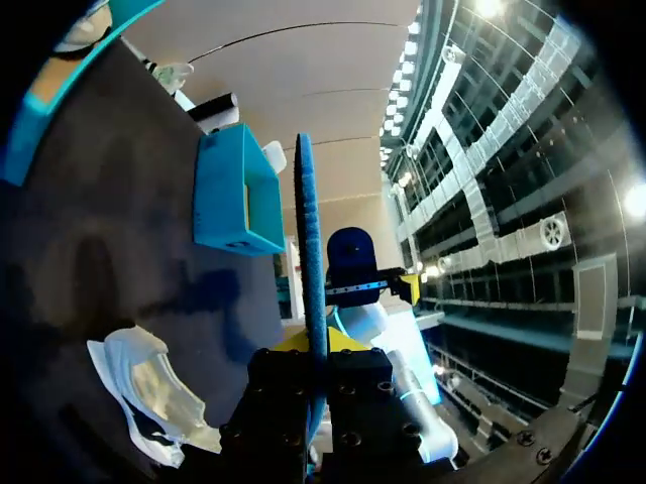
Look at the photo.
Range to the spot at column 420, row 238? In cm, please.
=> 674.9 centimeters.
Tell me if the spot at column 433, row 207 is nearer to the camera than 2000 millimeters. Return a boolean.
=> False
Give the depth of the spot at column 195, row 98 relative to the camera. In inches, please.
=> 48.2 inches.
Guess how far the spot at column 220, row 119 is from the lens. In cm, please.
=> 125.6 centimeters.
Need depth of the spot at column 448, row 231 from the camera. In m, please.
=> 5.333 meters.
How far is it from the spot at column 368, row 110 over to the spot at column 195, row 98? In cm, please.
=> 168.7 centimeters.
